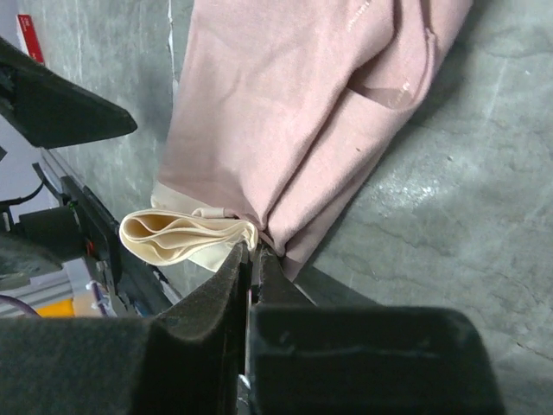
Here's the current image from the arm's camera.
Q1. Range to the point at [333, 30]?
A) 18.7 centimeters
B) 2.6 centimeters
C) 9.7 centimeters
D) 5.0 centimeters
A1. C

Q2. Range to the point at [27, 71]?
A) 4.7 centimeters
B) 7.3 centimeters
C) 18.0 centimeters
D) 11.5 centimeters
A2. C

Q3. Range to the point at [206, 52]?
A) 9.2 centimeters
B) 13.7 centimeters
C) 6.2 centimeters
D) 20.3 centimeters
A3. B

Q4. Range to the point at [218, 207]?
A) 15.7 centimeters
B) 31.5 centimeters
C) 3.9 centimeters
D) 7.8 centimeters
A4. A

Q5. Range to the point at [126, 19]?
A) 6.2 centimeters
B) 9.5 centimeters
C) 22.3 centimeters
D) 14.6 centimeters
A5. C

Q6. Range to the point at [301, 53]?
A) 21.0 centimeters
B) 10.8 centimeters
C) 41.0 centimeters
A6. B

